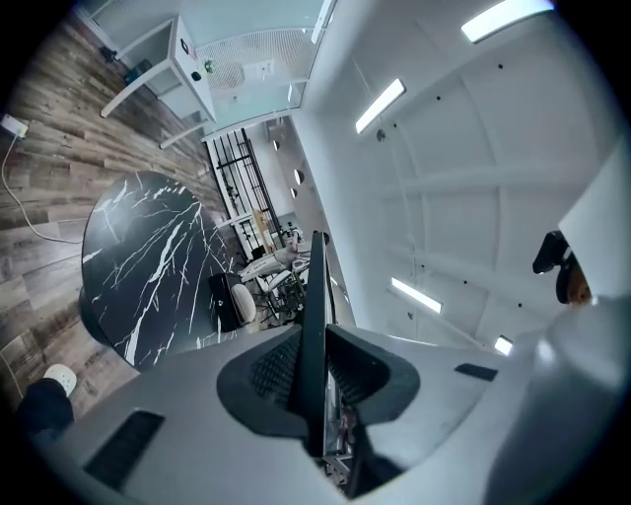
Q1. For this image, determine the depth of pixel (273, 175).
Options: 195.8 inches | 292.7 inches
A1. 292.7 inches

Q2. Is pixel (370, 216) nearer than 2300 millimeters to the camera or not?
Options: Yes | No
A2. No

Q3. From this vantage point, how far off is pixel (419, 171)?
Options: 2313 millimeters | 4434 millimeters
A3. 2313 millimeters

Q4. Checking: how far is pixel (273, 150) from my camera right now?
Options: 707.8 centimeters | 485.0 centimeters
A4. 707.8 centimeters

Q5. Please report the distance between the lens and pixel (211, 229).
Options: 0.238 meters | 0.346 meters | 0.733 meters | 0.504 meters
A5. 0.733 meters

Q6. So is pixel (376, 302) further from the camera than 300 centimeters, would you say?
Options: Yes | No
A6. Yes

